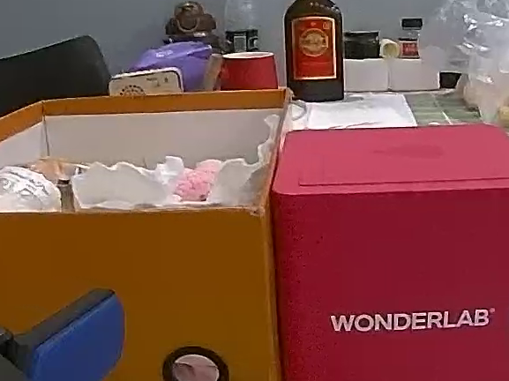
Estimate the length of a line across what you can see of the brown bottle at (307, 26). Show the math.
Actual size: about 9.1 cm
Edge pixels: (285, 27), (341, 25)
Apparent size = sqrt((341 - 285)^2 + (27 - 25)^2) = 56 px
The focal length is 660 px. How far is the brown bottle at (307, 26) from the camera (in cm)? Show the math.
Depth = focal length * actual size / apparent size = 660 * 9.1 / 56 = 107.2 cm
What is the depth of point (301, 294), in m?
0.257
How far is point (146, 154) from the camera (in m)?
0.512
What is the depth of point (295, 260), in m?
0.253
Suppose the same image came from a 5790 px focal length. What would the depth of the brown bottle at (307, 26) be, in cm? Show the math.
Depth = focal length * actual size / apparent size = 5790 * 9.1 / 56 = 940.9 cm
